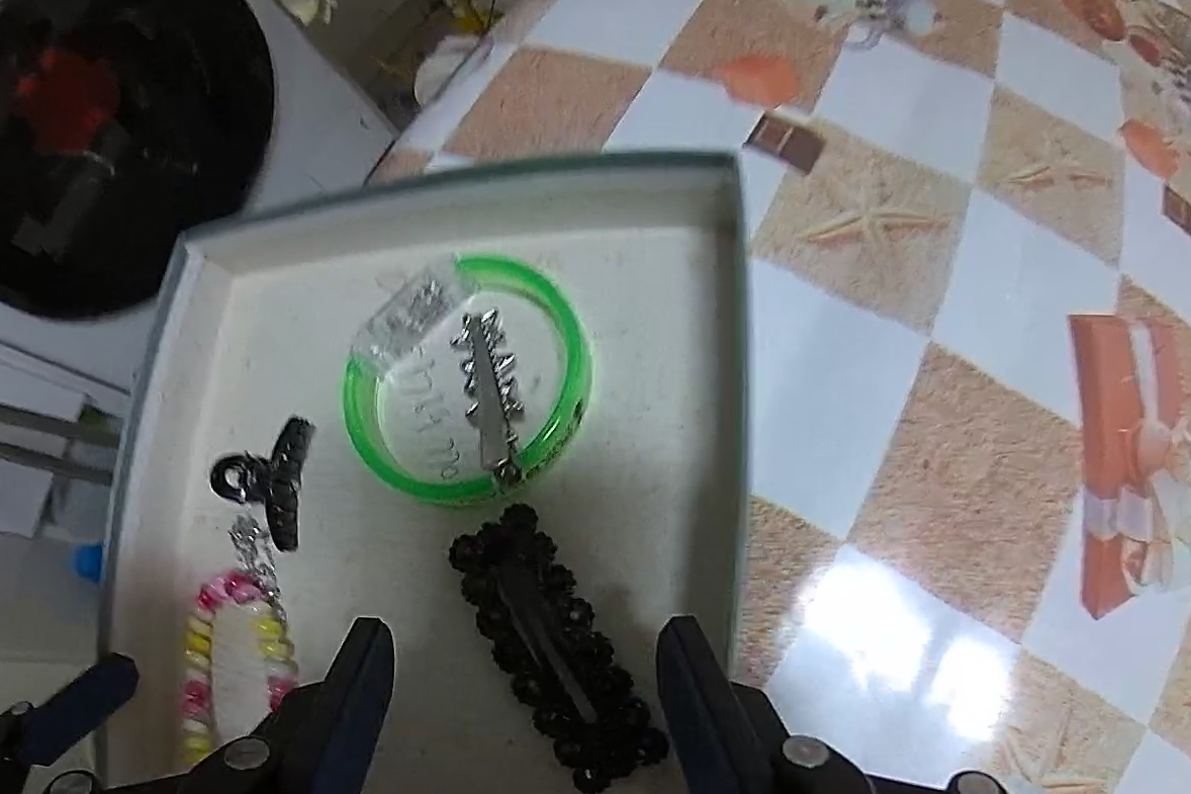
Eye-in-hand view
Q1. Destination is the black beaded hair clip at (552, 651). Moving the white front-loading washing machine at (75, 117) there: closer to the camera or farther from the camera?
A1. closer

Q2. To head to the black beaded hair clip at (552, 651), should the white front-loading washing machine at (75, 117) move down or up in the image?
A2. down

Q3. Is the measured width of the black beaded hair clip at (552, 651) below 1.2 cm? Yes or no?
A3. no

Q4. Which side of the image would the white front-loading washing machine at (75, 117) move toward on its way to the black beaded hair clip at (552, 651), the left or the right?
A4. right

